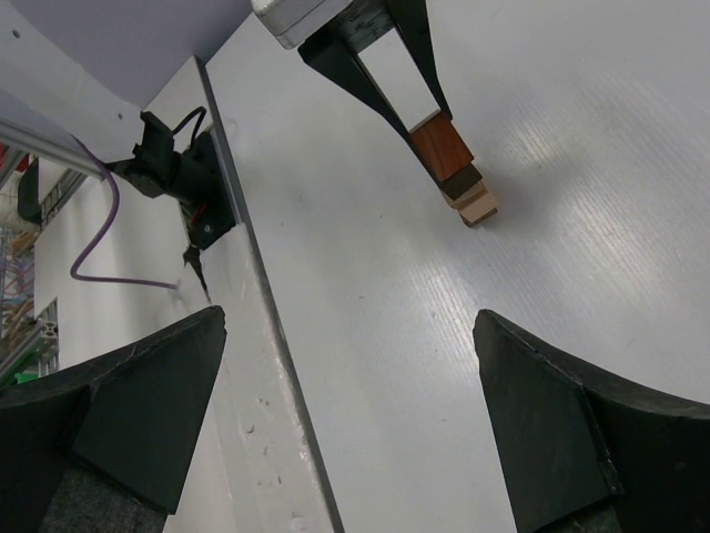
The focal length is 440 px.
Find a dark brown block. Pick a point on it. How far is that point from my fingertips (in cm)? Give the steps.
Where the fingertips would meet: at (348, 318), depth: about 14.9 cm
Dark brown block: at (437, 141), depth: about 31.3 cm
Ahead = object depth - fingertip depth = 31.3 - 14.9 = 16.4 cm
Right of the fingertips: about 5.8 cm
Down from the fingertips: about -10.6 cm
Distance = sqrt(ahead^2 + right^2 + down^2) = sqrt(16.4^2 + 5.8^2 + (-10.6)^2) = 20.4 cm
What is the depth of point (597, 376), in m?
0.09
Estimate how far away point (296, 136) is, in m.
0.57
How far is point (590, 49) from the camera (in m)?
0.38
